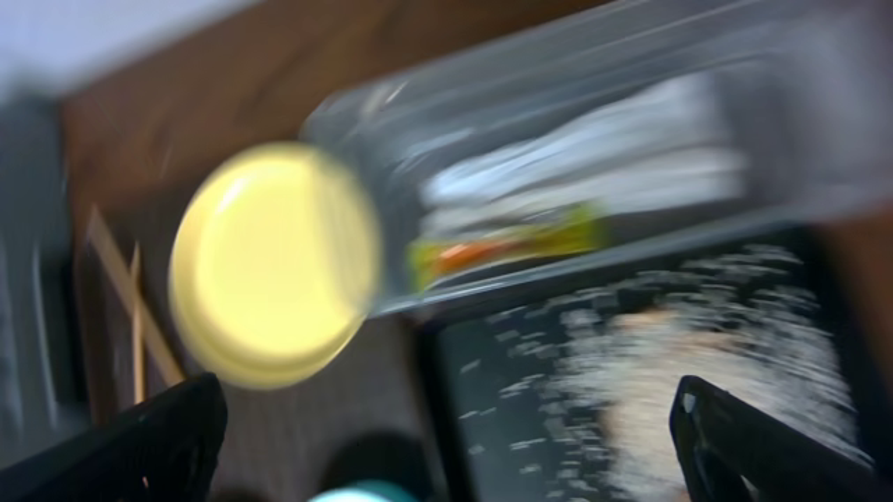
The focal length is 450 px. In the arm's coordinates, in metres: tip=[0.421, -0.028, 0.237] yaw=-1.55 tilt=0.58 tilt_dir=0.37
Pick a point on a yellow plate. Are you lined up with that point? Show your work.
Yellow plate: pixel (276, 246)
Going straight down, the gripper lands at: (518, 332)
Gap right in the image ≈ -0.201 m
Gap up in the image ≈ 0.068 m
Image right, in the arm's axes = (cos(yaw), sin(yaw)) = (cos(-1.55), sin(-1.55)) = (0.021, -1.000)
Image up, in the arm's axes = (-sin(yaw), cos(yaw)) = (1.000, 0.021)
Move = gap right * image right + gap up * image up = -0.201 * (0.021, -1.000) + 0.068 * (1.000, 0.021) = (0.064, 0.202) m
Target = tip + move = (0.421, -0.028) + (0.064, 0.202) = (0.485, 0.174) m
Length of the move = sqrt(0.064^2 + 0.202^2) = 0.212 m
Lined up (within 0.02 m)? 0.212 >= 0.02, so no
